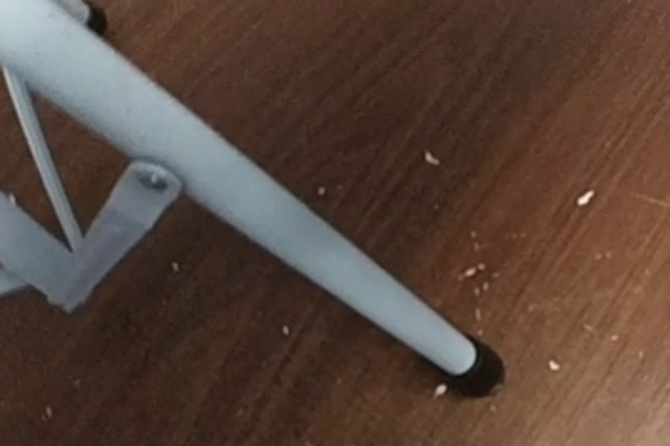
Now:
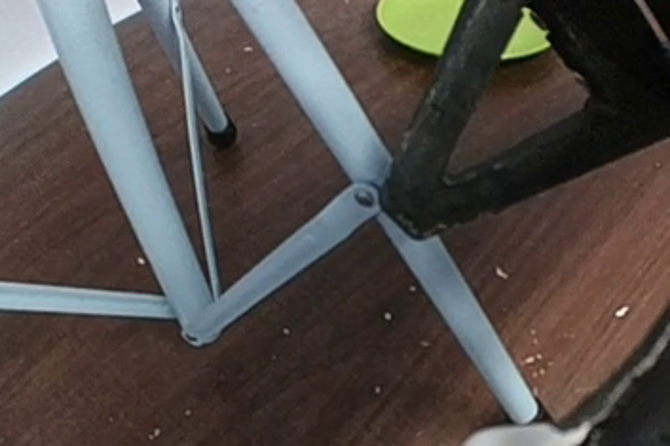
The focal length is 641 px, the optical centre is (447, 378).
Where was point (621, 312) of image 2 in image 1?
[584, 198]
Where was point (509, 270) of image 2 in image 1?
[441, 154]
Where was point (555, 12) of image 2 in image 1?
moved
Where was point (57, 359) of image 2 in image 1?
out of view
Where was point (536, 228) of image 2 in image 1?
[474, 94]
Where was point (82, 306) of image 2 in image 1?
out of view
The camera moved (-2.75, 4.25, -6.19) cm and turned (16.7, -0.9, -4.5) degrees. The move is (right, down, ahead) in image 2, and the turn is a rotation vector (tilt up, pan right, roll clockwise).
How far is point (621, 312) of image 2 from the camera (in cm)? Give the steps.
Match in image 1: (584, 198)
Lens distortion: too large to triangulate
Depth by eye ≈ 33.7 cm
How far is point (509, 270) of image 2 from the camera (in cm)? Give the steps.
Match in image 1: (441, 154)
Lens distortion: too large to triangulate
Depth by eye ≈ 34.6 cm
